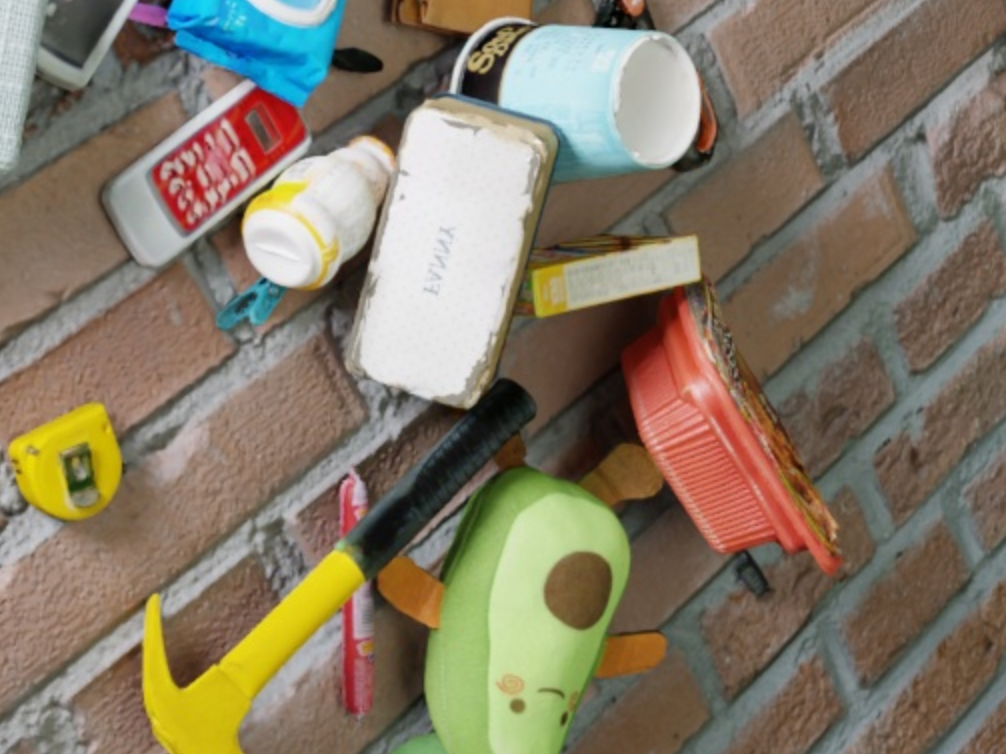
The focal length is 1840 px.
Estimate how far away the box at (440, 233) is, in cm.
105.8
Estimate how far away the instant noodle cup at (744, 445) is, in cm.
119.1
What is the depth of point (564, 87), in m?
1.039
